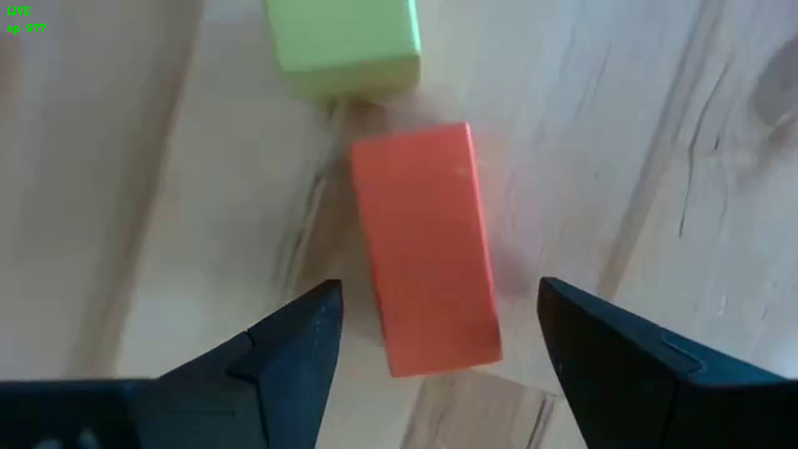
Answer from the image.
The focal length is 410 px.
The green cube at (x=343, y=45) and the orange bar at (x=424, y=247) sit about 2 in from each other.
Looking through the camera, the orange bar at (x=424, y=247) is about 4 in away.
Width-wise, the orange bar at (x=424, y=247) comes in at 1 in.
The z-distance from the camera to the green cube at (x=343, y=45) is 3 in.
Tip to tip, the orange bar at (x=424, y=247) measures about 2 in.
